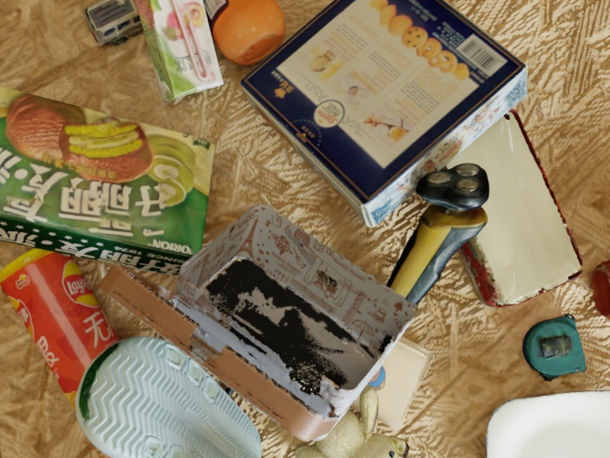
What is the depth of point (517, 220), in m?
0.72
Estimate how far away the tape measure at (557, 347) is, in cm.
78.8
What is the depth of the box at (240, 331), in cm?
66.0
